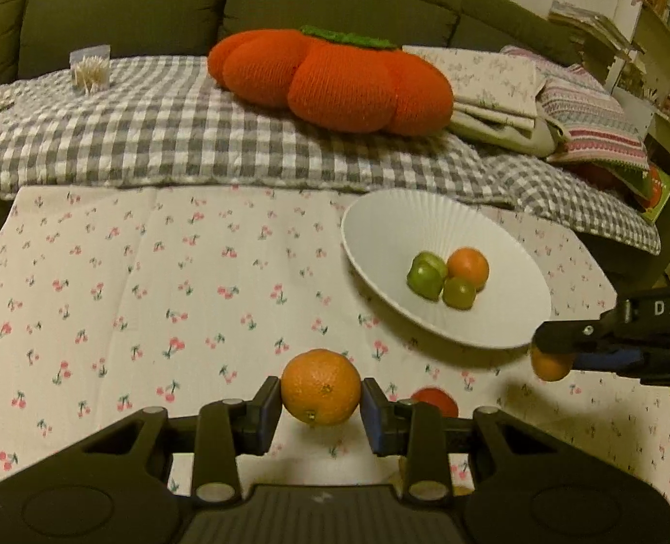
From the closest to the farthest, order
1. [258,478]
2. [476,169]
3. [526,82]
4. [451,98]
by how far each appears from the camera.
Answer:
[258,478] → [451,98] → [476,169] → [526,82]

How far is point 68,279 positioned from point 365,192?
0.34 meters

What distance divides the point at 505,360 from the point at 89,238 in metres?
0.40

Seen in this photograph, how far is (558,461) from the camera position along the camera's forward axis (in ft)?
0.20

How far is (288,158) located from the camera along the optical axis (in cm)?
40.1

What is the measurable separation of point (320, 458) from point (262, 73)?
39.5 centimetres

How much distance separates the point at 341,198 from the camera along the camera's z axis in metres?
0.41

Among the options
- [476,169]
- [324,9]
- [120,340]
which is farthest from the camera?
[324,9]

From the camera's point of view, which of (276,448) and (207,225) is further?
(207,225)

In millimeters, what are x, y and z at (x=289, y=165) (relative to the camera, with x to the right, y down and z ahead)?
(-50, -122, 400)

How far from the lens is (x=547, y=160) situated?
0.63 m

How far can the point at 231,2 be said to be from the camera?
0.69 m

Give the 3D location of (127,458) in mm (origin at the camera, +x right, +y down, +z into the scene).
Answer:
(-44, 39, 61)

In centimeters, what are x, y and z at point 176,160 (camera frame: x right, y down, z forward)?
(-17.4, -12.6, 36.2)

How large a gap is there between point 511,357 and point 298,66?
0.38 meters

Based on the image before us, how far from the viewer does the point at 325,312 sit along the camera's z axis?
285 millimetres

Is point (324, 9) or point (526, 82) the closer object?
point (526, 82)

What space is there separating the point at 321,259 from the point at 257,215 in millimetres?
83

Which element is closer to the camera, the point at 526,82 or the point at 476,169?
the point at 476,169

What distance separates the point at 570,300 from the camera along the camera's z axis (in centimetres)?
38.2

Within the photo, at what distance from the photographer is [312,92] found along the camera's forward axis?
1.220 feet

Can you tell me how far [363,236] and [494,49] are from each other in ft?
2.98

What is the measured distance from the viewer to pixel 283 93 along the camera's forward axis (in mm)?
386
